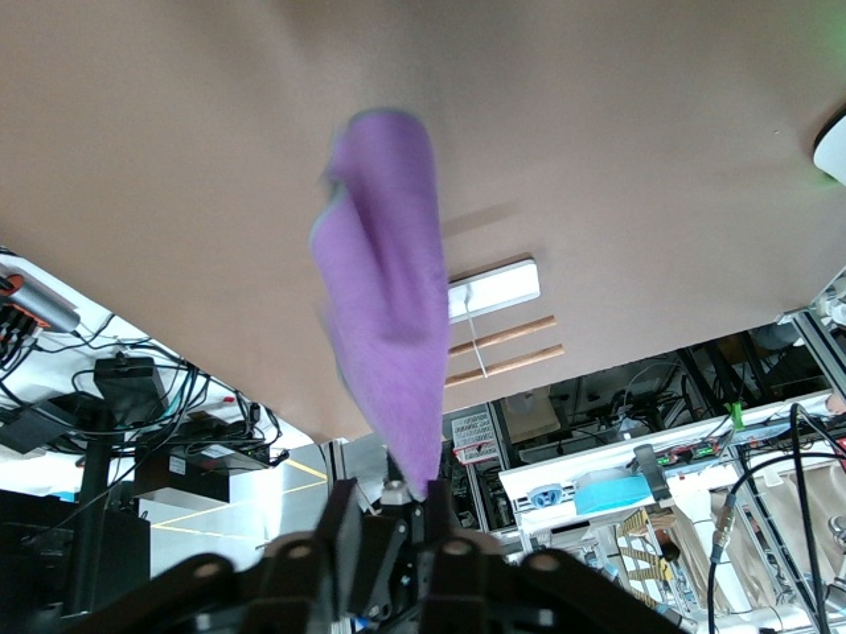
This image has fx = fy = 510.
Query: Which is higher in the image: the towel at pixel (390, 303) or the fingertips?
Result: the towel at pixel (390, 303)
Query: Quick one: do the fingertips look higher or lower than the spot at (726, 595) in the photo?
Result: higher
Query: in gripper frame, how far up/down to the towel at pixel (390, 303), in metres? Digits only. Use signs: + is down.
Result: -0.05
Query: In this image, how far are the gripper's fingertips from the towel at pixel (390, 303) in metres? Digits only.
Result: 0.15
